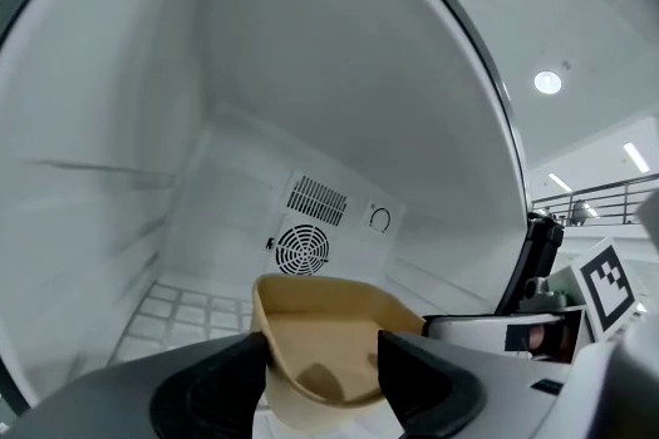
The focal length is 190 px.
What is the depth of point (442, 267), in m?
0.26
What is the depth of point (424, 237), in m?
0.30
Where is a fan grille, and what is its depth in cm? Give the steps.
Location: (303, 248)
Opposite edges: (275, 249), (329, 249)
Span in the image = 329 - 275 = 54 px
Actual span: about 8.0 cm
Distance from the camera = focal length * actual span / span in the image = 190 * 8.0 / 54 = 28.1 cm
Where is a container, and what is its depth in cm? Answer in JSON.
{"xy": [326, 341], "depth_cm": 13.3}
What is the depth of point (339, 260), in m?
0.31
